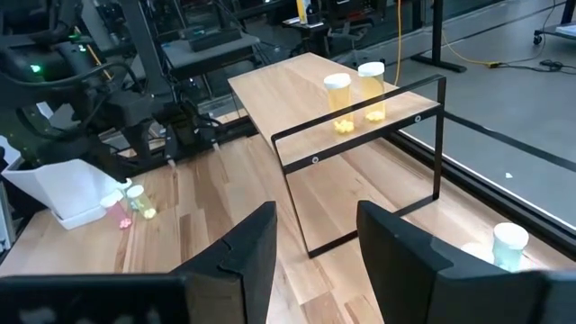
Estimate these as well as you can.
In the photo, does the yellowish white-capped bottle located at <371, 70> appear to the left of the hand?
Nope.
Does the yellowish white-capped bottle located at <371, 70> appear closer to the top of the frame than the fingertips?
Yep.
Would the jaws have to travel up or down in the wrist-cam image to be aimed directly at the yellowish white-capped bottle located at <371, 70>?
Up.
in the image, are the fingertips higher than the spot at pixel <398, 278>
Yep.
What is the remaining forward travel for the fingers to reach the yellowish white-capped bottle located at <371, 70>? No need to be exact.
22 centimetres ahead.
